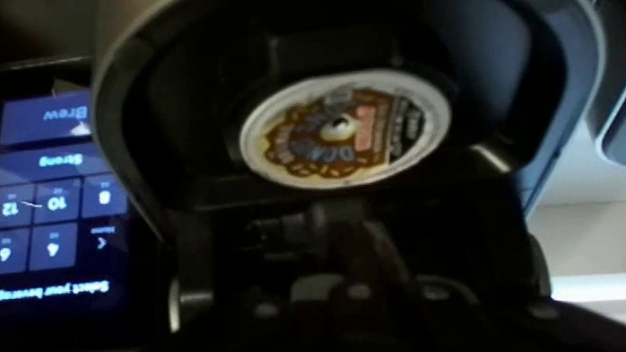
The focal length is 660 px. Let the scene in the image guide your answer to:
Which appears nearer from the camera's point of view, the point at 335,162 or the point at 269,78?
the point at 269,78

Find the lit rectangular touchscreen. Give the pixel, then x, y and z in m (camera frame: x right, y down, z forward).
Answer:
(52, 210), at (-0.094, 0.012, 0.228)

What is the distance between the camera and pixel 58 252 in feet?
0.721

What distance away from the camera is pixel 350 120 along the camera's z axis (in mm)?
166

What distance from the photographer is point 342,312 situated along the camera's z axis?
0.398 feet

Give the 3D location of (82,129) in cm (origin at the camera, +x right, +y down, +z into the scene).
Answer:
(-8.8, -1.8, 24.4)

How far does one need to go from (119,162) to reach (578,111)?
0.371 ft

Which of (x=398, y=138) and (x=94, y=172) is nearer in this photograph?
(x=398, y=138)

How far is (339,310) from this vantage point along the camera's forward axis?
0.122m

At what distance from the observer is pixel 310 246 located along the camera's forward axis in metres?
0.201

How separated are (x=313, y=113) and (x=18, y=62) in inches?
6.28

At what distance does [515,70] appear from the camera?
0.166 metres

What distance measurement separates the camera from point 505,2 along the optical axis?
13.7 centimetres

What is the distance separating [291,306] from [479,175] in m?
0.092

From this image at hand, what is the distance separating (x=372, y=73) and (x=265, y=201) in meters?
0.065

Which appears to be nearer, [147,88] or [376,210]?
[147,88]

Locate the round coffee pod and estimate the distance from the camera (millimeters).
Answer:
(345, 129), 169 millimeters

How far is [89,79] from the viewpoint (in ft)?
0.840

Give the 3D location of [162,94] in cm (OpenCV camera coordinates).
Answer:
(-3.5, -1.9, 15.2)
